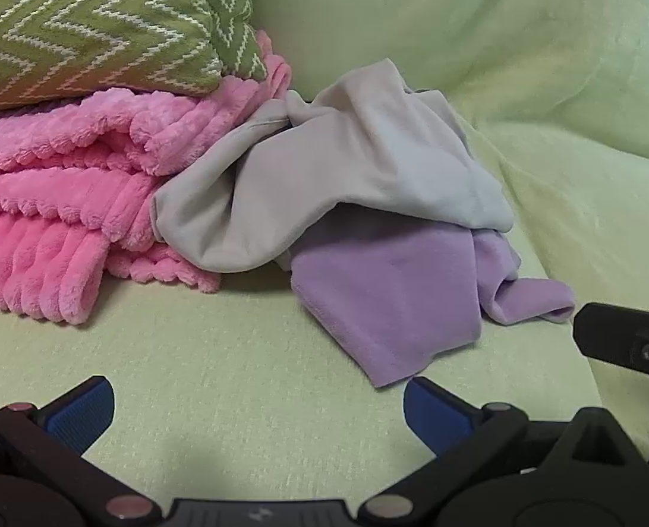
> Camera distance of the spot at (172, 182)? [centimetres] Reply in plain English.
The z-distance from the camera to the spot at (172, 182) is 26.9 centimetres.
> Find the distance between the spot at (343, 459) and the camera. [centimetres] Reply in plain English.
From the viewpoint of this photo, the spot at (343, 459) is 20.9 centimetres away.
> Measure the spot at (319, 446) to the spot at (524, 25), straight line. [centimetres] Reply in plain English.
In the real scene, the spot at (319, 446) and the spot at (524, 25) are separated by 60.2 centimetres, point to point.
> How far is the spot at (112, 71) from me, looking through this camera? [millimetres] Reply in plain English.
The distance from the camera to the spot at (112, 71) is 301 millimetres.
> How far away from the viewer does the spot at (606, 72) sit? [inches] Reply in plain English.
The distance from the camera to the spot at (606, 72) is 20.3 inches.
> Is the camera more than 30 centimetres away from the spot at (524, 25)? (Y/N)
Y.
